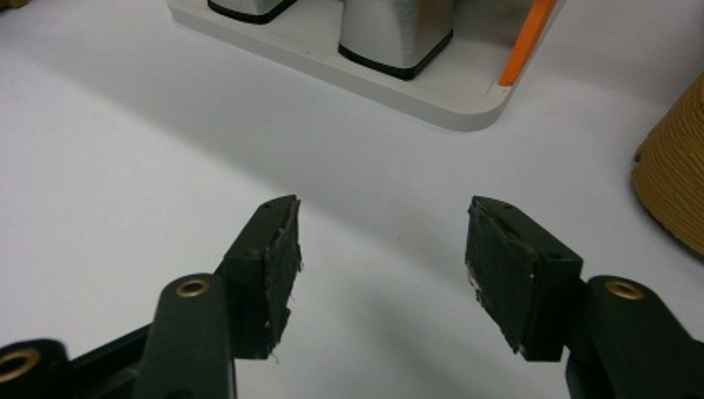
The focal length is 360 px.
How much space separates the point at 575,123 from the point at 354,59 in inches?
4.69

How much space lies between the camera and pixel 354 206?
16.0 centimetres

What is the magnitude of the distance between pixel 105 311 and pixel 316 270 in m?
0.08

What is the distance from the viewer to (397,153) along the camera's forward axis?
17.6 centimetres

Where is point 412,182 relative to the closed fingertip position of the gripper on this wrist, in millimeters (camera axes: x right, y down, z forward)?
(19, -14, 54)

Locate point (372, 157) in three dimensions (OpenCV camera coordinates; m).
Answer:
(0.010, -0.020, 0.176)

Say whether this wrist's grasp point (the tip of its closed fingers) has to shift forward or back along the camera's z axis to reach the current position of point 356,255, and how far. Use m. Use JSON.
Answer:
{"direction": "forward", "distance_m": 0.035}

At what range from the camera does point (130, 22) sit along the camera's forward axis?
253 mm

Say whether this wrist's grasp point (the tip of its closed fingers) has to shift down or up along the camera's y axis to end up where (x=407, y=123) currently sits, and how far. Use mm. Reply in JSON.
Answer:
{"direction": "up", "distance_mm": 45}

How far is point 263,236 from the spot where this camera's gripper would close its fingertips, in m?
0.04

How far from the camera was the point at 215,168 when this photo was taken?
0.18 meters

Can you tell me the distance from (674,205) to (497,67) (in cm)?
10.3

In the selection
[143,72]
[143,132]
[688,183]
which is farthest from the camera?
[143,72]

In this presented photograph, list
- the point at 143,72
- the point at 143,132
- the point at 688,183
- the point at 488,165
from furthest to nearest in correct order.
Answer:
the point at 143,72
the point at 143,132
the point at 488,165
the point at 688,183

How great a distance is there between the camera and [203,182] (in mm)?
172

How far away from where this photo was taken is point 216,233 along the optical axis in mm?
156

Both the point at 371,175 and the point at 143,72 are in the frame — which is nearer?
the point at 371,175

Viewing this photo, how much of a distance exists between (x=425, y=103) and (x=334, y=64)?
0.06 metres

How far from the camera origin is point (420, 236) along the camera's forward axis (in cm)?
15.1

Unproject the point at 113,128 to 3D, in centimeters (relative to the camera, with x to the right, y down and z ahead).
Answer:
(-13.0, -3.8, 19.5)

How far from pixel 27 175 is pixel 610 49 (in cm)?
32.7

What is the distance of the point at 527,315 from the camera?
70 mm

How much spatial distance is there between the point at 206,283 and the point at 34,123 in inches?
8.21

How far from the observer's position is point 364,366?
0.410 feet

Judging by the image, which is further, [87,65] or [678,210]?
[87,65]

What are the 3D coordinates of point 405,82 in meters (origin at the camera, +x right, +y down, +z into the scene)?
(0.028, -0.061, 0.188)
